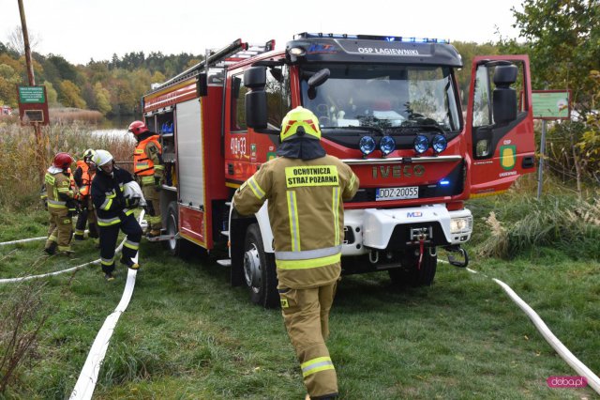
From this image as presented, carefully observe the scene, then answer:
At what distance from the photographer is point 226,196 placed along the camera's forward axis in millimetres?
6938

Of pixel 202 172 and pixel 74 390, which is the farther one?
pixel 202 172

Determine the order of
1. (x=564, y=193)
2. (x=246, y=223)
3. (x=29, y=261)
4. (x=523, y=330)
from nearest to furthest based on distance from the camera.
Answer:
(x=523, y=330), (x=246, y=223), (x=29, y=261), (x=564, y=193)

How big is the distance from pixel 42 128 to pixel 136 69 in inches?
1554

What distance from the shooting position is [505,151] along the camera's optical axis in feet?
18.9

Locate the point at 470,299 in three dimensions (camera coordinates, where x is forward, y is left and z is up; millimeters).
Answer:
(6242, -1818, -1057)

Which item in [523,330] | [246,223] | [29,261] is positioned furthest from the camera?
[29,261]

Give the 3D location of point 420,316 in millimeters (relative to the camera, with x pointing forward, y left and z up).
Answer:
(5625, -1160, -1124)

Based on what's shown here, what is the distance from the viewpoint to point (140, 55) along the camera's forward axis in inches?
2643

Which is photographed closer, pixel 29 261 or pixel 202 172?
pixel 202 172

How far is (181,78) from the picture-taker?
8.30 m

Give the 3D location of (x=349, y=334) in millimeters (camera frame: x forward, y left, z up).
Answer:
(4898, -413, -1128)

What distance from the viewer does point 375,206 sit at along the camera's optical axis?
547cm

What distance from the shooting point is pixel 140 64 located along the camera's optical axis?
62656 millimetres

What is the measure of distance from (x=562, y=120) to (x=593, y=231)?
4359 mm

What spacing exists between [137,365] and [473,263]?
5193 millimetres

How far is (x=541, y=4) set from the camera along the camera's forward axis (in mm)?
12320

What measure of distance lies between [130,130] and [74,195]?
1.55 metres

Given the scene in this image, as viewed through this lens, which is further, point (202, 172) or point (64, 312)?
point (202, 172)

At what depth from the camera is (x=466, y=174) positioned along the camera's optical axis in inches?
229

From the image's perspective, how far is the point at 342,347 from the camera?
4.49m

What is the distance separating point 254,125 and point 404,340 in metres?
2.23

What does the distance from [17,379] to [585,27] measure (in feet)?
39.3
